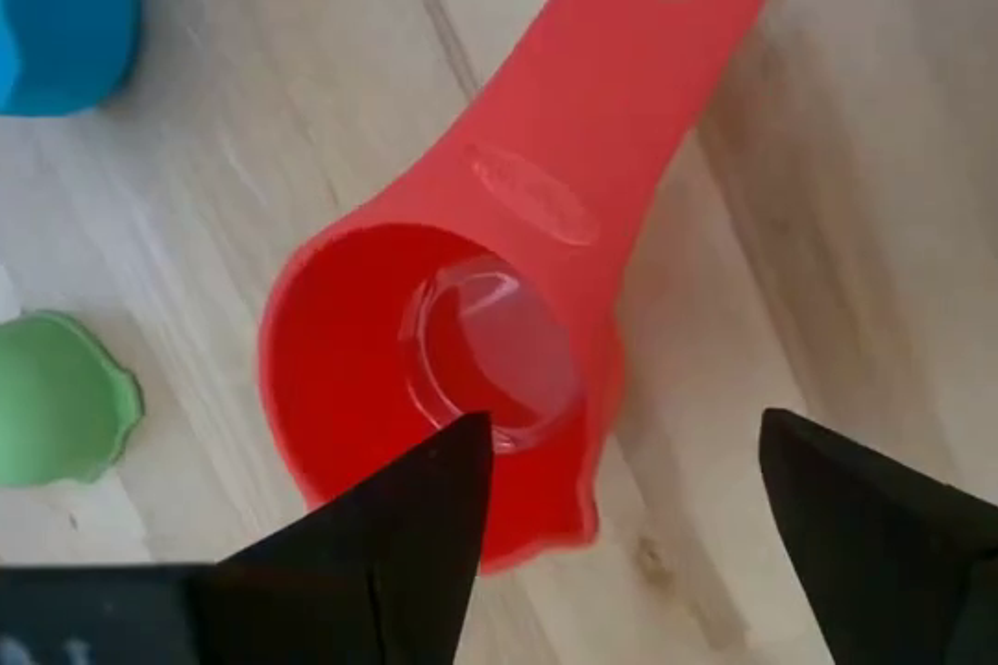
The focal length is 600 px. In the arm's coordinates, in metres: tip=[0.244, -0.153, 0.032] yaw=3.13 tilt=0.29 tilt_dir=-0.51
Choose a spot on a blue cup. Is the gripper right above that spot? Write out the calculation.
Blue cup: at (58, 45)
Going straight down, the gripper lands at: (660, 377)
Gap right in the image ≈ -0.151 m
Gap up in the image ≈ 0.083 m
Image right, in the arm's axes = (cos(yaw), sin(yaw)) = (cos(3.13), sin(3.13)) = (-1.000, 0.012)
Image up, in the arm's axes = (-sin(yaw), cos(yaw)) = (-0.012, -1.000)
Move = gap right · image right + gap up · image up = -0.151 · (-1.000, 0.012) + 0.083 · (-0.012, -1.000) = (0.150, -0.085) m
Goal = tip + move = (0.244, -0.153) + (0.150, -0.085) = (0.394, -0.238) m
Length of the move = √(0.150² + (-0.085)²) = 0.172 m
Lined up (within 0.02 m)? 0.172 ≥ 0.02, so no
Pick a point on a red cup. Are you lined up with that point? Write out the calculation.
Red cup: at (440, 313)
Going straight down, the gripper lands at: (660, 377)
Gap right in the image ≈ -0.056 m
Gap up in the image ≈ 0.016 m
Image right, in the arm's axes = (cos(yaw), sin(yaw)) = (cos(3.13), sin(3.13)) = (-1.000, 0.012)
Image up, in the arm's axes = (-sin(yaw), cos(yaw)) = (-0.012, -1.000)
Move = gap right · image right + gap up · image up = -0.056 · (-1.000, 0.012) + 0.016 · (-0.012, -1.000) = (0.056, -0.017) m
Goal = tip + move = (0.244, -0.153) + (0.056, -0.017) = (0.300, -0.170) m
Length of the move = √(0.056² + (-0.017)²) = 0.059 m
Lined up (within 0.02 m)? 0.059 ≥ 0.02, so no
